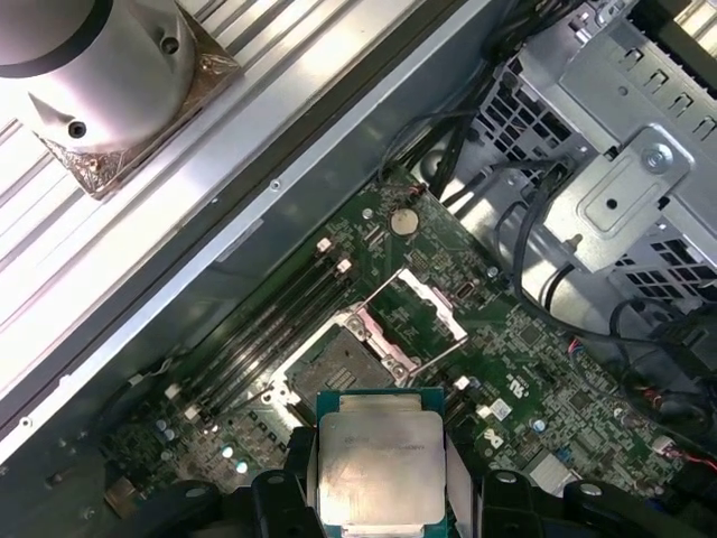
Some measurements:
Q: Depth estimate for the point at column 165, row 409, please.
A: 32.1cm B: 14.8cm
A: A
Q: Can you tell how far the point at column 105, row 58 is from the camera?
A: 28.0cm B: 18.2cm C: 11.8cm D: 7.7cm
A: A
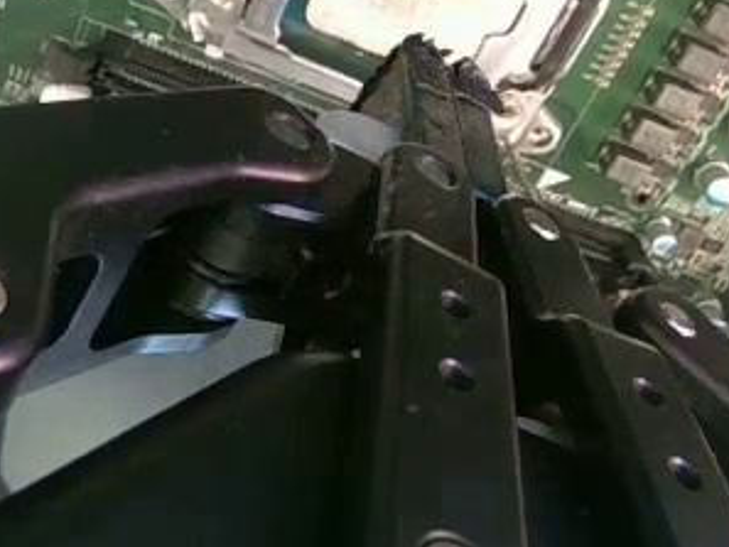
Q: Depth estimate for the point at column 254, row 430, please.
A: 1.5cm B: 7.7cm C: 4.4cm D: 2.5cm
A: B
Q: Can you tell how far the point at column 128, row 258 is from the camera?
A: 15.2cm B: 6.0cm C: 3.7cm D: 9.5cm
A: D
